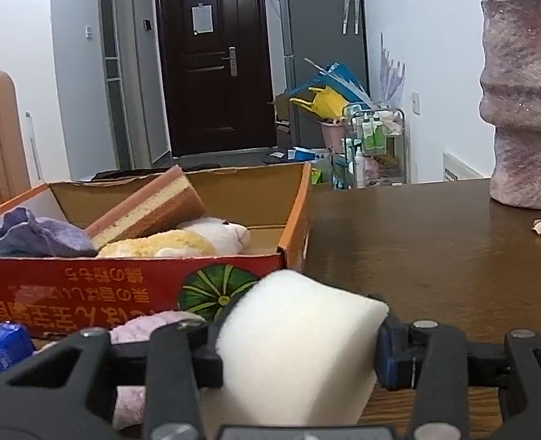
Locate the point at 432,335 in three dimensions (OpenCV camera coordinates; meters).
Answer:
(0.034, 0.025, 0.089)

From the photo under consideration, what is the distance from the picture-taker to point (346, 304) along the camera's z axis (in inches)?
4.17

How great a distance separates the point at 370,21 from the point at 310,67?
508 millimetres

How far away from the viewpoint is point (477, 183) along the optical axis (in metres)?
0.544

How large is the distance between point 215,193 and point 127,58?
373.7 cm

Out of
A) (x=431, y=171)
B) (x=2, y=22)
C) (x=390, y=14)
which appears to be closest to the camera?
(x=431, y=171)

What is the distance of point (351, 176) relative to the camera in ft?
6.856

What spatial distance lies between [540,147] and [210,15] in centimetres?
437.8

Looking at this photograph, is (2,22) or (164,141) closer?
(2,22)

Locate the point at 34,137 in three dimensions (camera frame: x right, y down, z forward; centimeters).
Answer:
(-151.6, -50.0, 254.2)

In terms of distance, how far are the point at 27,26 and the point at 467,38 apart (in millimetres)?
2506

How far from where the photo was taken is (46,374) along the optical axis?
7.8 cm

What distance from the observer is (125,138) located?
3811 millimetres

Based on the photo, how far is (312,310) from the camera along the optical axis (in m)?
0.103

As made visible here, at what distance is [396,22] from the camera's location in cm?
183.7

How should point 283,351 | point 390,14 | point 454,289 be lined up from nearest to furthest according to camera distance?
point 283,351 → point 454,289 → point 390,14

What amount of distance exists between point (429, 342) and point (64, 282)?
25.0 centimetres

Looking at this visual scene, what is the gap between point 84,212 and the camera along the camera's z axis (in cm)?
50.3

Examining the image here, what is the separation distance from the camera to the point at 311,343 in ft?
0.319

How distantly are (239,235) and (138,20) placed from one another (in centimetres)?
407.0

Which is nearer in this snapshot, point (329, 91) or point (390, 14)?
point (390, 14)

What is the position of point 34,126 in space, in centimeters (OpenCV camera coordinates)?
(-150.9, -56.4, 251.7)

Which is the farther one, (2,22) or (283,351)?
(2,22)
